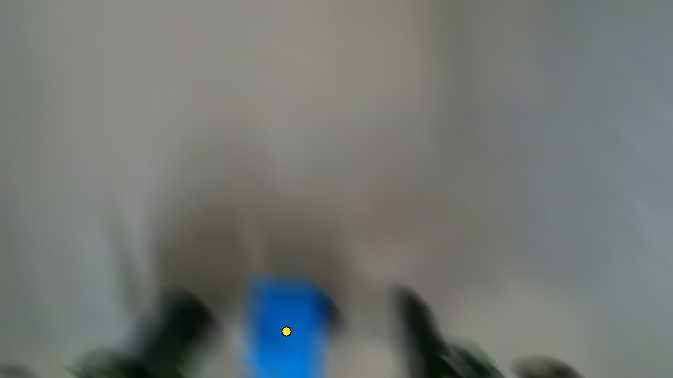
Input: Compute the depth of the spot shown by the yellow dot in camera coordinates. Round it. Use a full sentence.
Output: The z-distance from the camera to the spot shown by the yellow dot is 13 cm.
